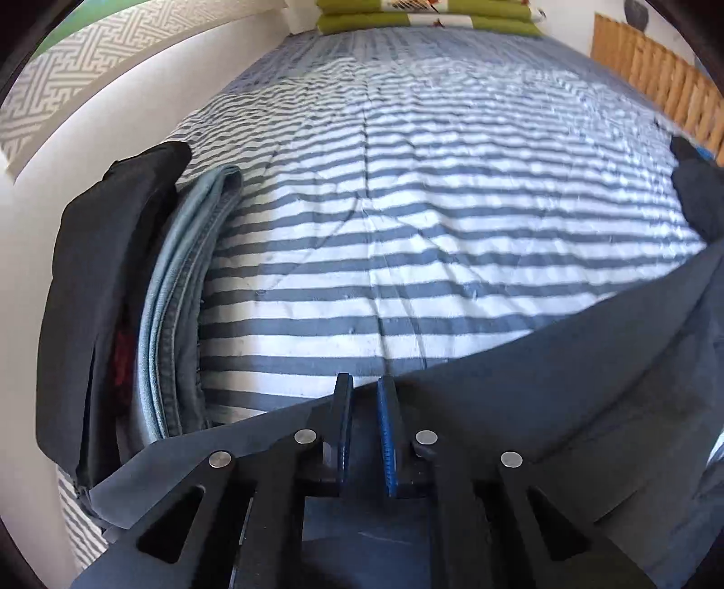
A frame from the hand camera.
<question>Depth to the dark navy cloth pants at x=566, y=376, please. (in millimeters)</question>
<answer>Approx. 114 mm.</answer>
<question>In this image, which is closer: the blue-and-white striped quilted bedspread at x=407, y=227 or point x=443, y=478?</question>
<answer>Point x=443, y=478.</answer>
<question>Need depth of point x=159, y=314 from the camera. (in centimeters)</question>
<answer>Approx. 12.4 cm.</answer>
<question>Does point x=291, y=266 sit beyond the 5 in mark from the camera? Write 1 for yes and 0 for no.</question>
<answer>1</answer>
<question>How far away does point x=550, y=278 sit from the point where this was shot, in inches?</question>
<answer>Approx. 5.7 in.</answer>
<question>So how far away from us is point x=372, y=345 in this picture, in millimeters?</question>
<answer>Approx. 149 mm.</answer>
